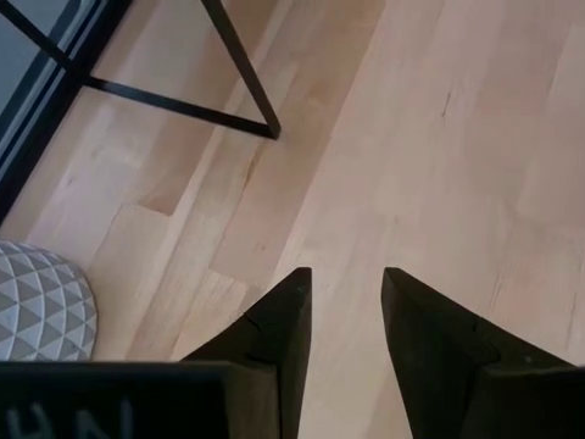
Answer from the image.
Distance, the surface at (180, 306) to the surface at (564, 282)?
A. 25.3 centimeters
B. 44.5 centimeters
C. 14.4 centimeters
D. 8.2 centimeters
A

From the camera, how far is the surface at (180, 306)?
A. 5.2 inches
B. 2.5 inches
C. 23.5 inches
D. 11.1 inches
D

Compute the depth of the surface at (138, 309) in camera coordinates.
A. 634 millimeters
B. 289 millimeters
B

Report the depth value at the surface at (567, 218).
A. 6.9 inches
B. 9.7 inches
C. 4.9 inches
B

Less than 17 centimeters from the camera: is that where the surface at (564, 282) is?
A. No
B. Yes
A

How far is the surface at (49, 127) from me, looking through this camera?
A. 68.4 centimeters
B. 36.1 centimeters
B

